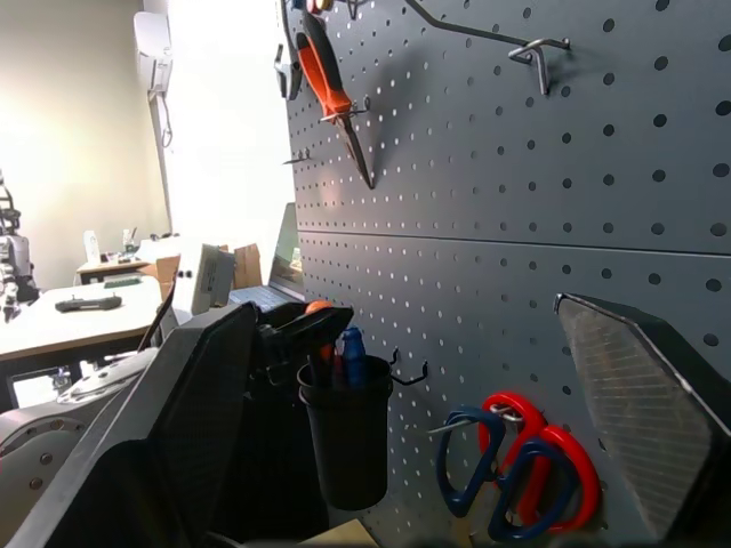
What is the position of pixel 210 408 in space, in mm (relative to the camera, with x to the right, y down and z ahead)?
(-26, 23, 78)

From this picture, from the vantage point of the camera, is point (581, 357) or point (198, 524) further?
point (581, 357)

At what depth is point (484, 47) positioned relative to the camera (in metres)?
0.290

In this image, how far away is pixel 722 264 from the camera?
184 millimetres

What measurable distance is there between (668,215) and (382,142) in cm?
27.6

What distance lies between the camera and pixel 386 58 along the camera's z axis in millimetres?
403

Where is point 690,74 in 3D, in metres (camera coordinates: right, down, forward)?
(0.139, -0.084, 0.184)

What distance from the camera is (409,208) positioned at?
15.73 inches

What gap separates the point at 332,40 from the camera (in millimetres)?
493

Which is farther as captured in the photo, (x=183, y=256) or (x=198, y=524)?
(x=183, y=256)

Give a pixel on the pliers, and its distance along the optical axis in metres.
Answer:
[327,81], 0.427 metres

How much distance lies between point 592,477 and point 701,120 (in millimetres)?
191

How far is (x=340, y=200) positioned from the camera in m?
0.533

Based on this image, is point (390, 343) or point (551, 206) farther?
point (390, 343)

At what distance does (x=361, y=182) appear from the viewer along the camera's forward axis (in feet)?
1.569

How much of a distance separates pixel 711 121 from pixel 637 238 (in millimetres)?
58

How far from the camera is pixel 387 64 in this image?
0.403 meters

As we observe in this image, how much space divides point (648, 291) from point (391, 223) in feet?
0.822
